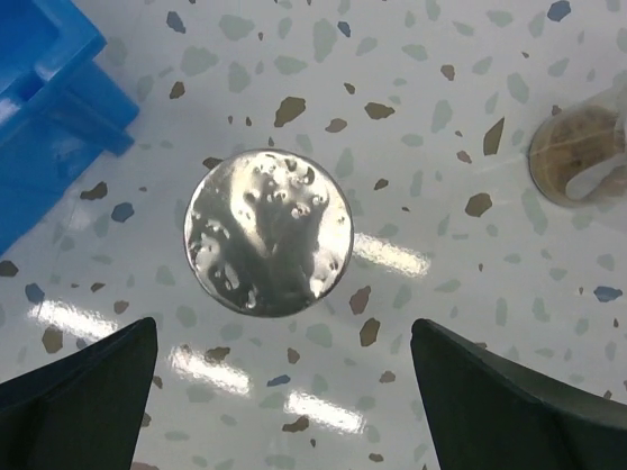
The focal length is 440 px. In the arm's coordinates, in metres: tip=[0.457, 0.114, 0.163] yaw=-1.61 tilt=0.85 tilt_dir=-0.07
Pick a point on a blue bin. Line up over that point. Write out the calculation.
Blue bin: pixel (20, 109)
Where the gripper would land: (280, 297)
Error right in the picture ≈ -0.105 m
Error up in the picture ≈ 0.085 m
Picture right, in the arm's axes = (cos(yaw), sin(yaw)) = (cos(-1.61), sin(-1.61)) = (-0.039, -0.999)
Picture up, in the arm's axes = (-sin(yaw), cos(yaw)) = (0.999, -0.039)
Move = error right · picture right + error up · picture up = -0.105 · (-0.039, -0.999) + 0.085 · (0.999, -0.039) = (0.089, 0.102) m
Goal = tip + move = (0.457, 0.114) + (0.089, 0.102) = (0.546, 0.216) m
Length of the move = √(0.089² + 0.102²) = 0.135 m
Already lined up (within 0.02 m)? 0.135 ≥ 0.02, so no
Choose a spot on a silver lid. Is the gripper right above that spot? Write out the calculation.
Silver lid: pixel (267, 224)
Where the gripper would land: (280, 297)
Error right in the picture ≈ -0.004 m
Error up in the picture ≈ 0.035 m
Picture right, in the arm's axes = (cos(yaw), sin(yaw)) = (cos(-1.61), sin(-1.61)) = (-0.039, -0.999)
Picture up, in the arm's axes = (-sin(yaw), cos(yaw)) = (0.999, -0.039)
Move = error right · picture right + error up · picture up = -0.004 · (-0.039, -0.999) + 0.035 · (0.999, -0.039) = (0.035, 0.003) m
Goal = tip + move = (0.457, 0.114) + (0.035, 0.003) = (0.492, 0.117) m
Length of the move = √(0.035² + 0.003²) = 0.035 m
Lined up (within 0.02 m)? 0.035 ≥ 0.02, so no
